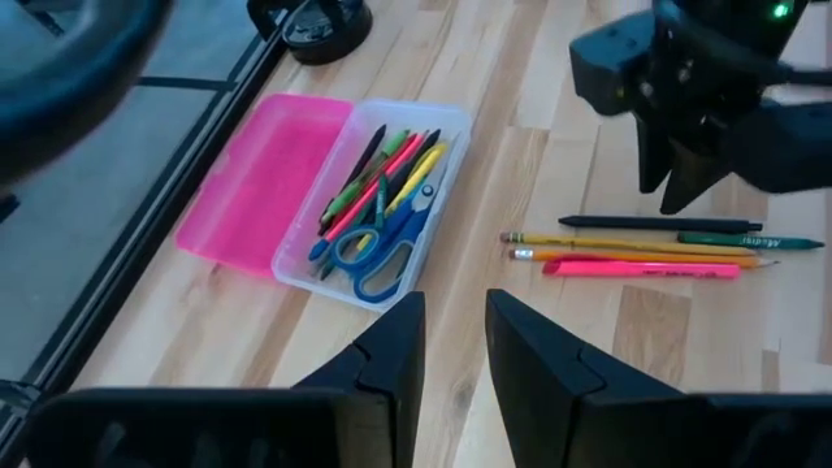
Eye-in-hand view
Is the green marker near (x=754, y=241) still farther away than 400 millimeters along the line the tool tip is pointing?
No.
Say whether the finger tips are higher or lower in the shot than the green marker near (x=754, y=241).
Lower.
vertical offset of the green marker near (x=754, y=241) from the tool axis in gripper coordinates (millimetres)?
53 millimeters down.
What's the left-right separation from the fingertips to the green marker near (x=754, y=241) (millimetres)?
239 millimeters to the right.
